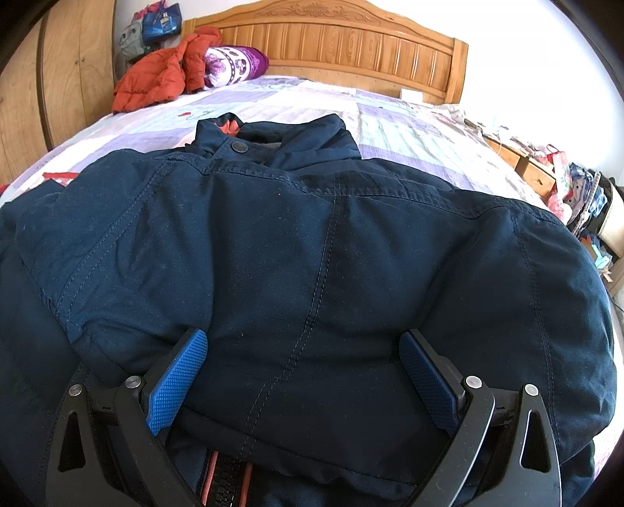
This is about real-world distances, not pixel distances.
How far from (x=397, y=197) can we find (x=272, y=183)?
0.242ft

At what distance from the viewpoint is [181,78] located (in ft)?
2.501

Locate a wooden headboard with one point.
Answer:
(351, 43)

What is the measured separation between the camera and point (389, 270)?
11.4 centimetres

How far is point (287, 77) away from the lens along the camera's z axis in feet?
4.108

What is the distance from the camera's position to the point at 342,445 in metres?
0.071

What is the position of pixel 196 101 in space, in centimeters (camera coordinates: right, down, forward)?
(-42.2, -63.4, 70.2)

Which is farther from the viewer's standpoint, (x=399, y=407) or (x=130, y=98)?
(x=130, y=98)

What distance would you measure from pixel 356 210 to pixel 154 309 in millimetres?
116

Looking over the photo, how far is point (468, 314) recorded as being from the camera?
101 millimetres

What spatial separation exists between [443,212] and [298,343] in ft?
0.369

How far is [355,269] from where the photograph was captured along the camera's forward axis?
114mm

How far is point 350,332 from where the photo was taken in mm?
106

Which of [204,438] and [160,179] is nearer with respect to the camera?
[204,438]

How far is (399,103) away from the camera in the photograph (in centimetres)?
100.3

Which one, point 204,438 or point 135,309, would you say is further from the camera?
point 135,309

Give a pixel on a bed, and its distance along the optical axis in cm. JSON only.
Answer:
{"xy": [410, 129], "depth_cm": 56.9}

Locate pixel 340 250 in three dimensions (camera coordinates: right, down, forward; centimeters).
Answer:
(1.7, -0.8, 11.8)

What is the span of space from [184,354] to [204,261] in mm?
48

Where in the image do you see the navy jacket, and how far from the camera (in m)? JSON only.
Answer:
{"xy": [312, 254], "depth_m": 0.117}
